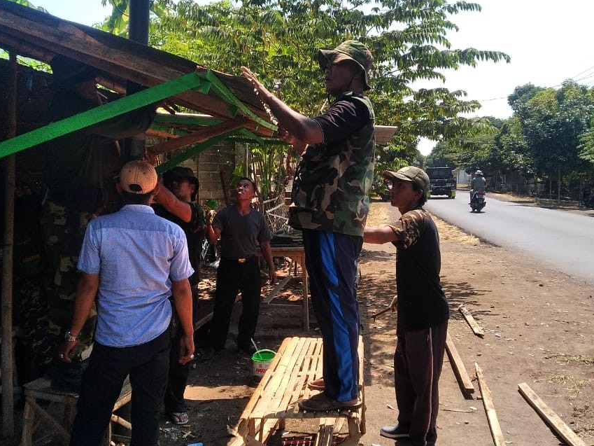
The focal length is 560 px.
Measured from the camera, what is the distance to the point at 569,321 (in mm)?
7305

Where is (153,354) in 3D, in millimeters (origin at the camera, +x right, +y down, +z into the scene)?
(-775, 710, 3014)

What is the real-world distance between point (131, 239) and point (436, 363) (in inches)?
86.3

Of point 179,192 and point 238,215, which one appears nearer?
point 179,192

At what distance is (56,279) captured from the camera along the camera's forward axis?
143 inches

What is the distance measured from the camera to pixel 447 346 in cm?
621

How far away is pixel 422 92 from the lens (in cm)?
986

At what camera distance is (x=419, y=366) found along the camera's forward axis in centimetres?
366

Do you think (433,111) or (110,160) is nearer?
(110,160)

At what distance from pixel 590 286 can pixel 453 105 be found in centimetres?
372

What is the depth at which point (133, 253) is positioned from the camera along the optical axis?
2895 mm

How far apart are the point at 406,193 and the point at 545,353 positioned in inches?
135

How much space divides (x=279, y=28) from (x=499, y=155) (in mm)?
44340

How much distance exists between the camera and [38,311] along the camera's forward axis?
175 inches

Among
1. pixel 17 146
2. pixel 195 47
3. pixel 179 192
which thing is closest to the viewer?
pixel 17 146

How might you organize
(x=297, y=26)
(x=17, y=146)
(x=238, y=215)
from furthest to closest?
(x=297, y=26) → (x=238, y=215) → (x=17, y=146)

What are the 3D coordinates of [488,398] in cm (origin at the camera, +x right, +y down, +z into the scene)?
(163, 150, 489)

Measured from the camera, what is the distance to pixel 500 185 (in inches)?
2070

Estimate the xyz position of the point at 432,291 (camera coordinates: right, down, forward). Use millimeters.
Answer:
(878, 447, 3704)

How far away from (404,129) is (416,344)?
7.03 m

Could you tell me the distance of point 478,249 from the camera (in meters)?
14.2

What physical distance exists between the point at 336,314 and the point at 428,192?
1.33 meters

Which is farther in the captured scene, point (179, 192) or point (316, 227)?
point (179, 192)
